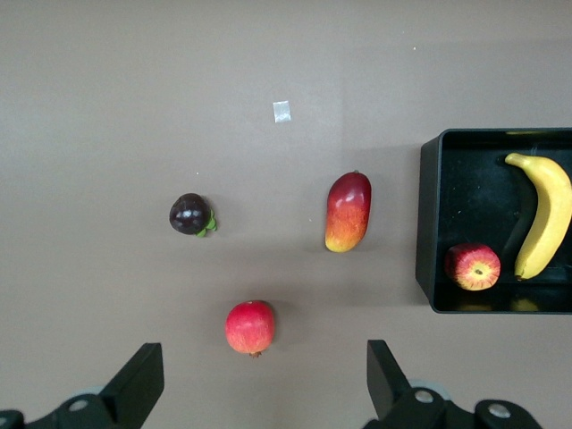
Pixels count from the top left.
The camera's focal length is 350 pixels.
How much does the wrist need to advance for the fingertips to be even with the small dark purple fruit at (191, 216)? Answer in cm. Close to 34.2cm.
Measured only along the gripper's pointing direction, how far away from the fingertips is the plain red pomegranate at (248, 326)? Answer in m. 0.340m or so.
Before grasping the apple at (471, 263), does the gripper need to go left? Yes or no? No
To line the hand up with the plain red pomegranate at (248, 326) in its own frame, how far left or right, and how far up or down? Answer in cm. To center the plain red pomegranate at (248, 326) on the tool axis, the gripper moves 5.0cm to the left and 12.9cm down.
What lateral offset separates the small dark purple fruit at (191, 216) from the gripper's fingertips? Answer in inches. It's 5.2in to the left.
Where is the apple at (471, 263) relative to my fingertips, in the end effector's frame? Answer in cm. In the end effector's own frame, reaching the apple at (471, 263) takes a move of 26.7cm to the right, 2.9cm down and 32.1cm forward.
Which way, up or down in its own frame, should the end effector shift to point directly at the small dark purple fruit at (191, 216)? To aim directly at the small dark purple fruit at (191, 216), the end effector must shift, in its own frame, up.
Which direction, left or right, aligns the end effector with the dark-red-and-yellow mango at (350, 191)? Easy: right.
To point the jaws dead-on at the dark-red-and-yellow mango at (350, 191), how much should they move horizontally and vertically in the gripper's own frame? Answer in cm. Move the gripper 9.7cm to the right and 7.1cm up.
